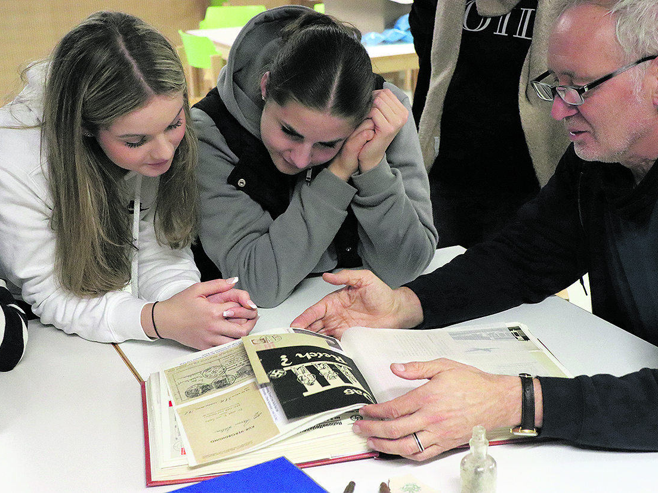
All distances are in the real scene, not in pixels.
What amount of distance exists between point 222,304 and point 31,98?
559 mm

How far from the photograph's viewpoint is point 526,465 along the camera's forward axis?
0.93 meters

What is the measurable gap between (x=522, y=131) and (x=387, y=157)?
0.58 metres

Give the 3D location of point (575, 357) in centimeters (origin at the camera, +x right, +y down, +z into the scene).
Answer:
(44, 20, 122)

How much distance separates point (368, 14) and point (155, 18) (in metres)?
3.14

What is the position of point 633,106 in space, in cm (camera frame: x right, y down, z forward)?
(54, -25, 120)

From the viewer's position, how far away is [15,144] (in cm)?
127

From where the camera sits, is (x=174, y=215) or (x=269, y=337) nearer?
(x=269, y=337)

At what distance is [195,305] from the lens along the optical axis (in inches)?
49.0

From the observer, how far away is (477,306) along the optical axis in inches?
54.8

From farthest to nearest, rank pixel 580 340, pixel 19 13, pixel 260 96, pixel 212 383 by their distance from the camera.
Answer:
pixel 19 13 → pixel 260 96 → pixel 580 340 → pixel 212 383

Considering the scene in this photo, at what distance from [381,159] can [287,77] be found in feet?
0.95

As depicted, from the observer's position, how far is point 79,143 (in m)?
1.27

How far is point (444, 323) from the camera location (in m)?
1.37

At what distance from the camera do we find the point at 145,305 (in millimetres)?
1295

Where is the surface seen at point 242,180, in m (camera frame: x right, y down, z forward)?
(-0.19, -0.15, 1.53)

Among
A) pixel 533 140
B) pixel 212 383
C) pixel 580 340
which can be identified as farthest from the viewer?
pixel 533 140

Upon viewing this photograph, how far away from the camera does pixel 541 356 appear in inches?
46.2

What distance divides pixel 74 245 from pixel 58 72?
1.05 feet

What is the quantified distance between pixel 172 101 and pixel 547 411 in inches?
34.0

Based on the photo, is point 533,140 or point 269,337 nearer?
point 269,337

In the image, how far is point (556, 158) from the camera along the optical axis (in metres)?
1.95

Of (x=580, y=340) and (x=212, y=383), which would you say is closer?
(x=212, y=383)
